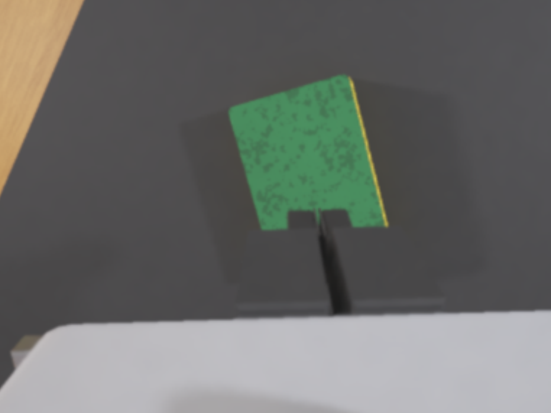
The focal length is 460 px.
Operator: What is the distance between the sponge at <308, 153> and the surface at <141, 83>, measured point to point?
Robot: About 11.4 cm, straight-line.
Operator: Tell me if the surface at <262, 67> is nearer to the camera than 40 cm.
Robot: Yes
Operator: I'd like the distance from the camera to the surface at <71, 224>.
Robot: Depth: 30.0 cm.
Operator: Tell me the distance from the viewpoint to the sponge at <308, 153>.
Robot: About 22.9 cm from the camera.
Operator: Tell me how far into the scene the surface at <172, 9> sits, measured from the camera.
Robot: I'd estimate 25.5 cm.
